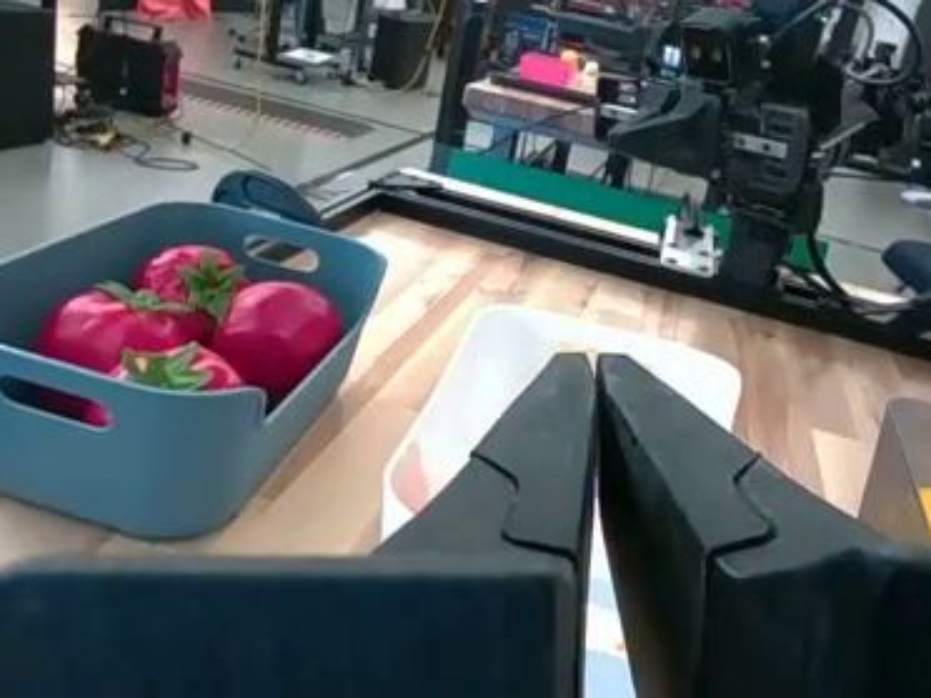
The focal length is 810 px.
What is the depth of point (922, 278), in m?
2.43
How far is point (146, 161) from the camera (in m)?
3.66
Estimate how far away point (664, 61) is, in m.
0.63
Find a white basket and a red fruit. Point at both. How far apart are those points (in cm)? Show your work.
White basket: at (516, 336), depth ≈ 43.2 cm
Red fruit: at (279, 333), depth ≈ 41.0 cm
Offset in the image plane ≈ 12.0 cm
Depth offset = 43.2 - 41.0 = 2.2 cm
Distance = √(offset in the image plane² + depth offset²) = √(12.0² + 2.2²) = 12.2 cm
